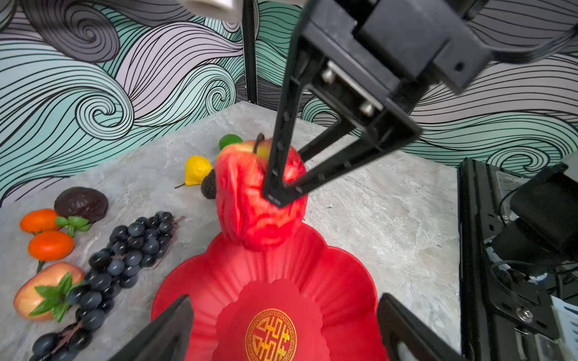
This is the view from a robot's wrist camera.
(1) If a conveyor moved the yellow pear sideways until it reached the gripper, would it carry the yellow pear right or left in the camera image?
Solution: Right
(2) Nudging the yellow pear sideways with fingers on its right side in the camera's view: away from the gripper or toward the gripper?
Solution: Away from the gripper
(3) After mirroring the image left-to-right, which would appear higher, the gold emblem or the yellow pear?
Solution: The yellow pear
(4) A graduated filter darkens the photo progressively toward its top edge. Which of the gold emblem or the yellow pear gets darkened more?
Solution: The yellow pear
